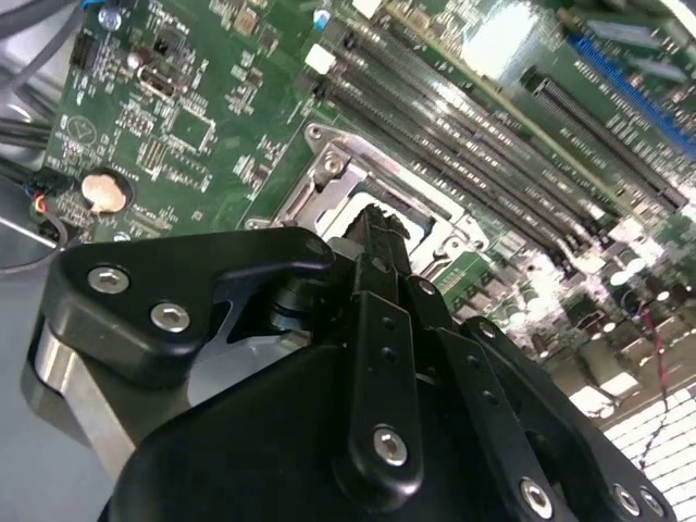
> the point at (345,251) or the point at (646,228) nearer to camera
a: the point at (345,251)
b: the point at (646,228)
a
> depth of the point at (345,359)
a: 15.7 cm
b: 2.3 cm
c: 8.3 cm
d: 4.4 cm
c
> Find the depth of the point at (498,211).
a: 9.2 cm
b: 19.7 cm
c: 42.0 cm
b
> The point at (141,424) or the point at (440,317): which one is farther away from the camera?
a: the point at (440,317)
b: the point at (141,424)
a
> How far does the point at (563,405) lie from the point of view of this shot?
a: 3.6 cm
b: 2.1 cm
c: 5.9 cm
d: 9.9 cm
d
